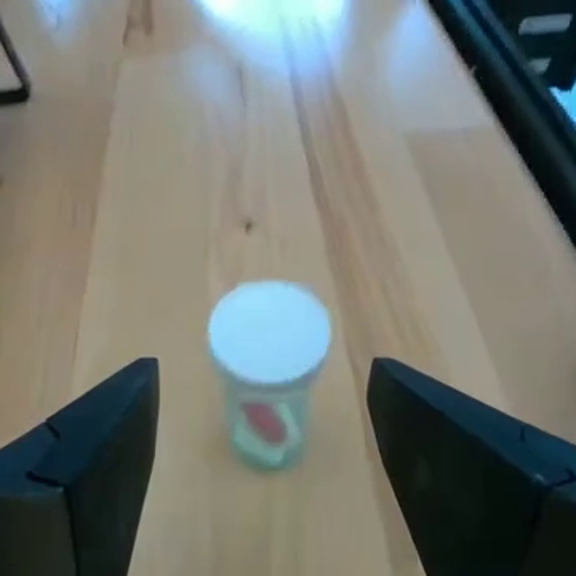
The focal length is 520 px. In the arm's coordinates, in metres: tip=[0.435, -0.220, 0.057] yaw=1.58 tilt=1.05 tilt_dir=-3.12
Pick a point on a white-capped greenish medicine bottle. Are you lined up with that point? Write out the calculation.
White-capped greenish medicine bottle: pixel (269, 327)
Going straight down, the gripper lands at: (263, 382)
Error right in the image ≈ 0.001 m
Error up in the image ≈ 0.012 m
Image right, in the arm's axes = (cos(yaw), sin(yaw)) = (cos(1.58), sin(1.58)) = (-0.009, 1.000)
Image up, in the arm's axes = (-sin(yaw), cos(yaw)) = (-1.000, -0.009)
Move = error right · image right + error up · image up = 0.001 · (-0.009, 1.000) + 0.012 · (-1.000, -0.009) = (-0.012, 0.001) m
Goal = tip + move = (0.435, -0.220) + (-0.012, 0.001) = (0.423, -0.219) m
Distance to move = √((-0.012)² + 0.001²) = 0.012 m
Lined up (within 0.02 m)? 0.012 < 0.02, so yes
